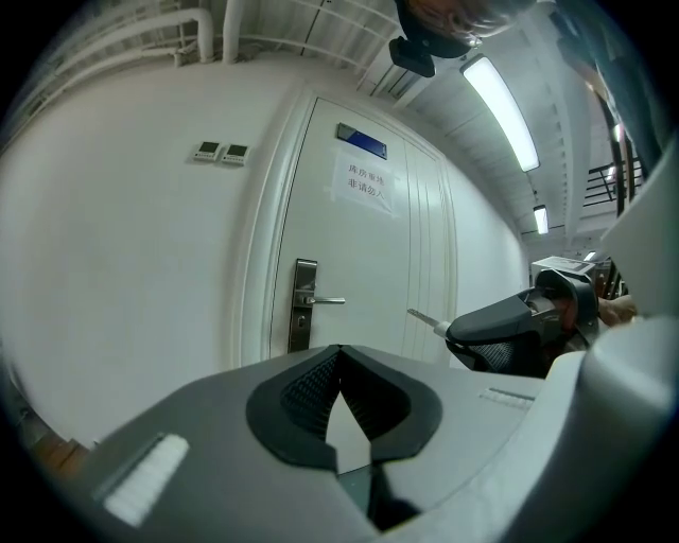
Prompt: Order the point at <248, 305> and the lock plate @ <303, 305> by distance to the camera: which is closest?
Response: the point at <248, 305>

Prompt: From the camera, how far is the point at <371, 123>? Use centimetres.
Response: about 70.7 cm

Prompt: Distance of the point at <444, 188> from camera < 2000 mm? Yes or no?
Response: yes

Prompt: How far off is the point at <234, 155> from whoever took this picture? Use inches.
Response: about 16.6 in

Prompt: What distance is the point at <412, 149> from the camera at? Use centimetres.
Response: about 82.7 cm

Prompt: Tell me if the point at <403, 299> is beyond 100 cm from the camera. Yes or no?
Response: no

